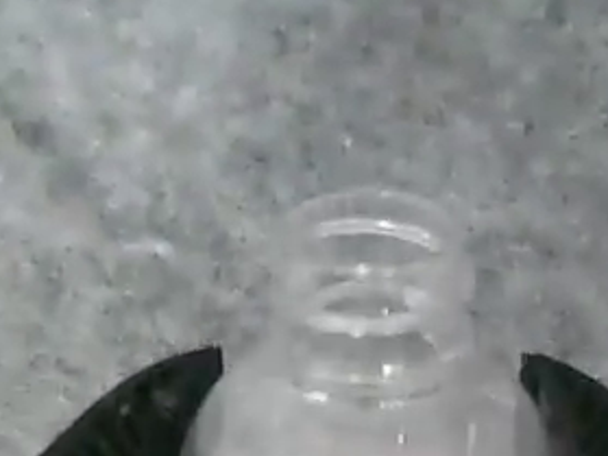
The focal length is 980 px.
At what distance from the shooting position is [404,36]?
121mm

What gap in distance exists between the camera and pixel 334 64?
124mm

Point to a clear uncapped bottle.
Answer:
(371,334)

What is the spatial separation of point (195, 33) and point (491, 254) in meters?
0.049

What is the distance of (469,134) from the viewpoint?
0.413ft

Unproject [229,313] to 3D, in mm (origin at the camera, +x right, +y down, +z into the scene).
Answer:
(-10, 12, 141)

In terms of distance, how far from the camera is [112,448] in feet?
0.364

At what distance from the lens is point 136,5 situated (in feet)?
0.407

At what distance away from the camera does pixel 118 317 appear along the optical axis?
5.72 inches

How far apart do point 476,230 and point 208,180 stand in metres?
0.037

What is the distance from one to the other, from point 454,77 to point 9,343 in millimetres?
77

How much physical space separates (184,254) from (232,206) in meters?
0.010

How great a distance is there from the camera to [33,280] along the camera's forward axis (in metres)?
0.144

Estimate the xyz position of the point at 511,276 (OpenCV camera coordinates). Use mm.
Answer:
(29, 7, 134)

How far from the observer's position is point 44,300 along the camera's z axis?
14.5 centimetres
